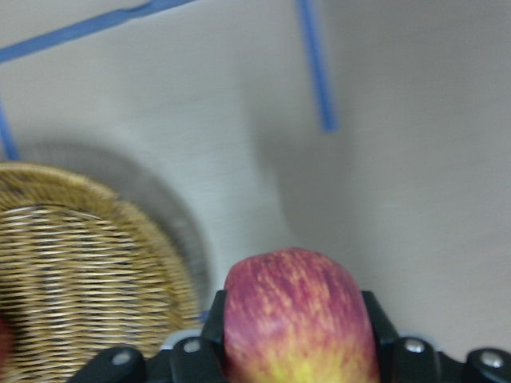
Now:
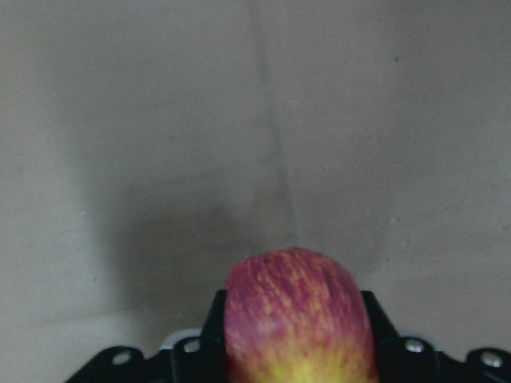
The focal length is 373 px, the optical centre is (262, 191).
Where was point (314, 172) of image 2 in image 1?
out of view
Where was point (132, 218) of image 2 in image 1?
out of view
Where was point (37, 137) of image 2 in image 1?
[473, 100]
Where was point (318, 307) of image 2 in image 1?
moved
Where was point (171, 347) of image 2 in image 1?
on the gripper
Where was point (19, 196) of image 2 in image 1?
[452, 144]
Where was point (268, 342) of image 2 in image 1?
moved
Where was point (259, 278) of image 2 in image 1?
moved
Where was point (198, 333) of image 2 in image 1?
on the gripper
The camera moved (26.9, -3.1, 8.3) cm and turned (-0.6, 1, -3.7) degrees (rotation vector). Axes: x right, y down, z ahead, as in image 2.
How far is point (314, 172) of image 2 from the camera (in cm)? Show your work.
Match in image 1: out of view, so can't triangulate
Estimated depth ≈ 19.1 cm
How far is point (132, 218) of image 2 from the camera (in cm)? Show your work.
Match in image 1: out of view, so can't triangulate
Estimated depth ≈ 19.9 cm
